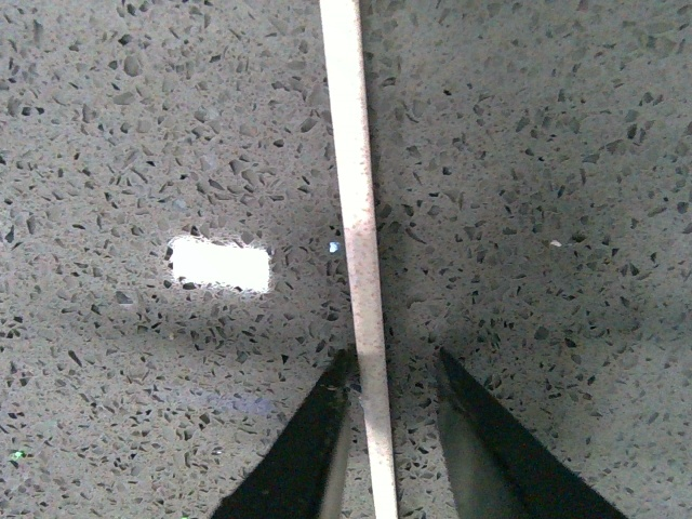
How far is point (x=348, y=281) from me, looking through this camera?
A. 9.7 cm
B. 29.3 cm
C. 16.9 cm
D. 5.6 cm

A

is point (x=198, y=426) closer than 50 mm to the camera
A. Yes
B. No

B

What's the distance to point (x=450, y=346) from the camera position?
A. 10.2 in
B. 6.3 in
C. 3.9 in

C

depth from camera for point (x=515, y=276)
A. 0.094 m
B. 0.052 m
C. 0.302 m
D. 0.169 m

A

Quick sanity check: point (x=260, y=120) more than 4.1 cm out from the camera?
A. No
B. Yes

B

